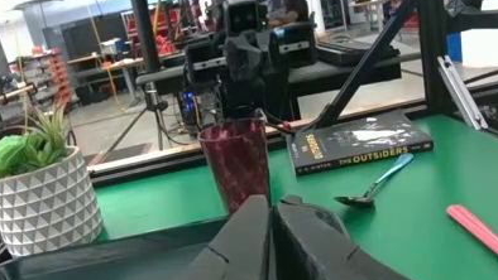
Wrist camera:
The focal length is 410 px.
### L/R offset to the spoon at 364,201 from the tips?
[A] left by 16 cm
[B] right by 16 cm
[B] right by 16 cm

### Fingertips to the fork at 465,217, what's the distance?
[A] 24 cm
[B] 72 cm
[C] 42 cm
[C] 42 cm

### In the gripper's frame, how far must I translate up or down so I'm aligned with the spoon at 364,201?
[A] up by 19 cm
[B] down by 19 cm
[B] down by 19 cm

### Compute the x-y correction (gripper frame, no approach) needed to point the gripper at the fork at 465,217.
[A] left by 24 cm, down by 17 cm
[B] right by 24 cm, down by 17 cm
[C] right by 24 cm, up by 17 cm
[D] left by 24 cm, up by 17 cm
[B] right by 24 cm, down by 17 cm

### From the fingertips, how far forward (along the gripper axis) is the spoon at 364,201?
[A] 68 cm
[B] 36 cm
[B] 36 cm

